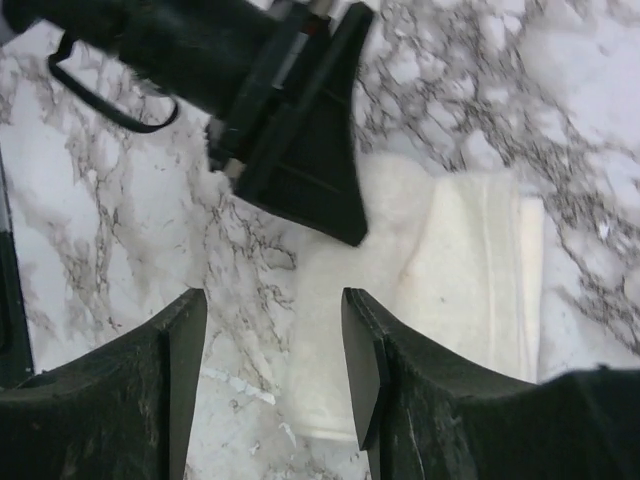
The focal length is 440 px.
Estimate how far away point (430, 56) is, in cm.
32.1
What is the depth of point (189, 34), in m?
0.183
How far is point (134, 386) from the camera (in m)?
0.079
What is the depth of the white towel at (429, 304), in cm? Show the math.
Real span ≈ 14.0 cm
Endpoints: (297, 289), (537, 317)
Span in pixels = √((537 − 297)² + (317 − 289)²) = 242 px
Depth = focal length × real span ÷ span in pixels = 440 × 14.0 ÷ 242 = 25.5 cm
